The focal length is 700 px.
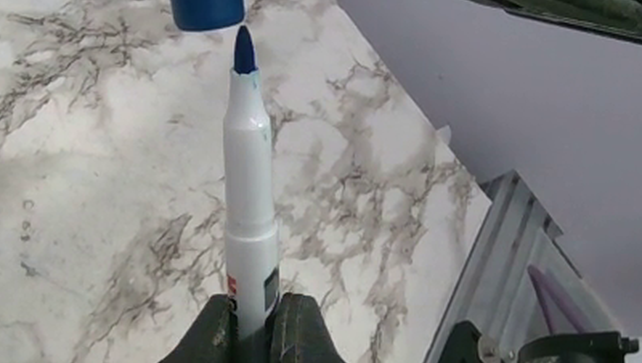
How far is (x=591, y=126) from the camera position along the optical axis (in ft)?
2.18

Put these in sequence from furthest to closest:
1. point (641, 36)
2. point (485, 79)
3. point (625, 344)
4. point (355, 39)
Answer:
point (485, 79), point (355, 39), point (625, 344), point (641, 36)

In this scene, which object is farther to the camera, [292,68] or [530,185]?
[530,185]

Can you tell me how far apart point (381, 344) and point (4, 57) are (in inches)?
12.32

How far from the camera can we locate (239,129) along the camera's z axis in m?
0.11

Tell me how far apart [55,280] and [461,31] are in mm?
452

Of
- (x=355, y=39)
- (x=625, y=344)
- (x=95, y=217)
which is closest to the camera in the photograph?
(x=95, y=217)

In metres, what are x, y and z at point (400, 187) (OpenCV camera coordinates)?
(0.067, 0.005, 0.596)

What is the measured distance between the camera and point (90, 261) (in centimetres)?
37.2

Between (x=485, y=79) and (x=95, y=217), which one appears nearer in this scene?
(x=95, y=217)

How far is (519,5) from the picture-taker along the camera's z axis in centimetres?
11.9

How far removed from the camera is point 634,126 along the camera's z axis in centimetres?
64.7

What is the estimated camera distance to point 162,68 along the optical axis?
466 millimetres

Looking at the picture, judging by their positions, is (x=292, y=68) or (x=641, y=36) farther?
(x=292, y=68)

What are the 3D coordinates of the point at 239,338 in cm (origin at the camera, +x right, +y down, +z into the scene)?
(-1.5, 3.0, 12.9)

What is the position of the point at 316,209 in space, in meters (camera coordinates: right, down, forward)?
(-0.004, 0.021, 0.515)

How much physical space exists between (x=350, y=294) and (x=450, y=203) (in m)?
0.18

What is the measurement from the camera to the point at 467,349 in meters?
0.56

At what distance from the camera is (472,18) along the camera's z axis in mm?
653

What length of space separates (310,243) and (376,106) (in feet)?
0.58

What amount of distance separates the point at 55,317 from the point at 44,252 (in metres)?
0.04

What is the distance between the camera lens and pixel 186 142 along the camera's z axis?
17.84 inches

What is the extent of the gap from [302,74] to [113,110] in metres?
0.19
